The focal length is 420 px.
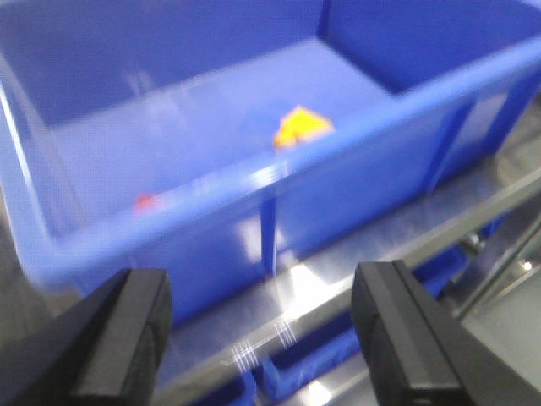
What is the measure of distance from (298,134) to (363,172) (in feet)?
0.477

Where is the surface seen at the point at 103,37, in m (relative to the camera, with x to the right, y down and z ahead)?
(-0.172, -0.165, 0.471)

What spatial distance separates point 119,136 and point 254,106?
168mm

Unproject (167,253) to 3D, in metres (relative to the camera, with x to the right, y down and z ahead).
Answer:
(-0.056, 0.042, 0.260)

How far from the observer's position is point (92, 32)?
462mm

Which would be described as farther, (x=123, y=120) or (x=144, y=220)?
(x=123, y=120)

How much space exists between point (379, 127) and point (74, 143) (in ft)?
1.243

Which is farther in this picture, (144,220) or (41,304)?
(41,304)

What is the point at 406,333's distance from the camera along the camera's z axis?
0.087 m

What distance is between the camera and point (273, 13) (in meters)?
0.567

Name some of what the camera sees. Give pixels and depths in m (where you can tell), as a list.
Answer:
- yellow brick (299, 128): 0.459 m
- red cube (148, 203)

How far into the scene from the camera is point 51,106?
48.6 cm

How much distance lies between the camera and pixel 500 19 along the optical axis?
0.394m

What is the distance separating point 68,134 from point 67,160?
4.2cm

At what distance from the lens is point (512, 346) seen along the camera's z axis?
108.8cm

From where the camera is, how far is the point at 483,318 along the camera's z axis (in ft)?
3.740

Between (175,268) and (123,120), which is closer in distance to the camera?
(175,268)

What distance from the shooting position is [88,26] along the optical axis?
456 millimetres
